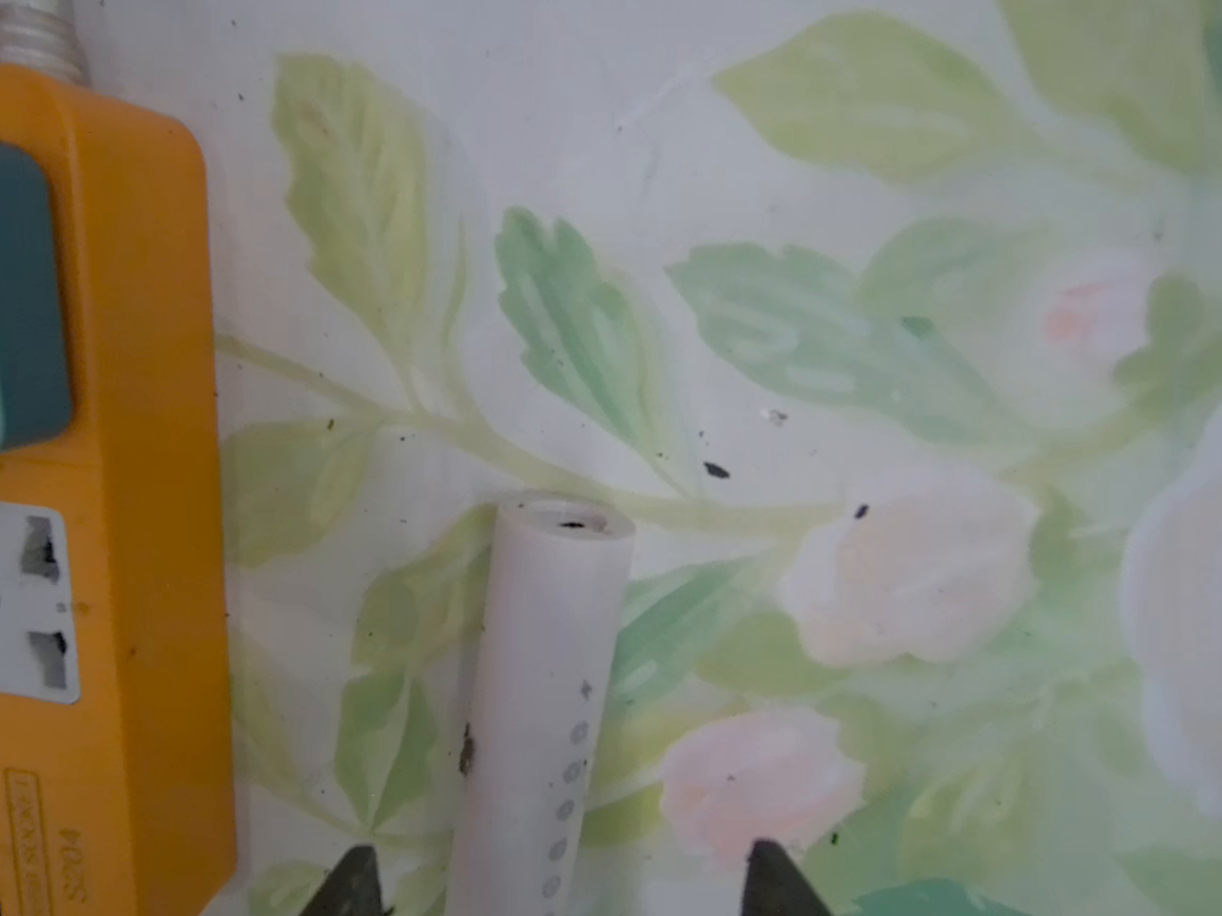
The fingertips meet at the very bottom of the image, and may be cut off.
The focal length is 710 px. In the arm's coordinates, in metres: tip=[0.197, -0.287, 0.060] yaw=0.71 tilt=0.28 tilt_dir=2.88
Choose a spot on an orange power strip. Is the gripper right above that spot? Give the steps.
Orange power strip: at (147, 645)
Spot straight below the gripper: (599, 746)
Gap right in the picture ≈ -0.083 m
Gap up in the picture ≈ 0.014 m
Picture right, in the arm's axes = (cos(yaw), sin(yaw)) = (cos(0.71), sin(0.71)) = (0.758, 0.652)
Picture up, in the arm's axes = (-sin(yaw), cos(yaw)) = (-0.652, 0.758)
Move = gap right × picture right + gap up × picture up = -0.083 × (0.758, 0.652) + 0.014 × (-0.652, 0.758) = (-0.072, -0.044) m
New position = tip + move = (0.197, -0.287) + (-0.072, -0.044) = (0.125, -0.331) m
Distance to move = √((-0.072)² + (-0.044)²) = 0.084 m
Lined up (within 0.02 m)? 0.084 ≥ 0.02, so no
